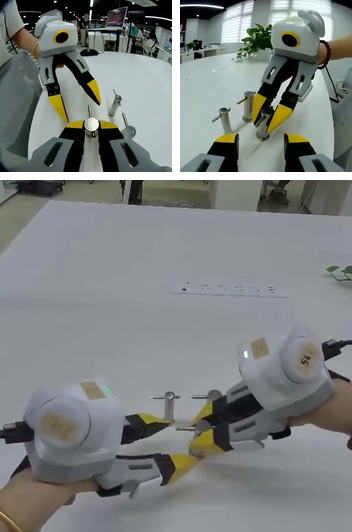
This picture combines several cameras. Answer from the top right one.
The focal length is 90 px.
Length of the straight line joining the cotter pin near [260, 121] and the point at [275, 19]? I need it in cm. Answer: Best guess: 288.3 centimeters.
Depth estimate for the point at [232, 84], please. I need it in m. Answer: Maybe 0.337 meters.
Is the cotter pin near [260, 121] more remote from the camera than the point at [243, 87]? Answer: No.
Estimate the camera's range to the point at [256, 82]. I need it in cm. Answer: The depth is 38.2 centimeters.
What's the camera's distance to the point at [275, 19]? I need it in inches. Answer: About 87.1 inches.
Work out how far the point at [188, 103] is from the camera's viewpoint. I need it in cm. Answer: Its depth is about 19.6 centimeters.
